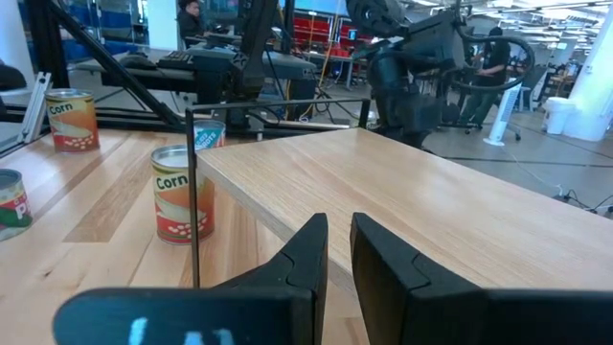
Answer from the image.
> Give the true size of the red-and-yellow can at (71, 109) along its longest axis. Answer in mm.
109 mm.
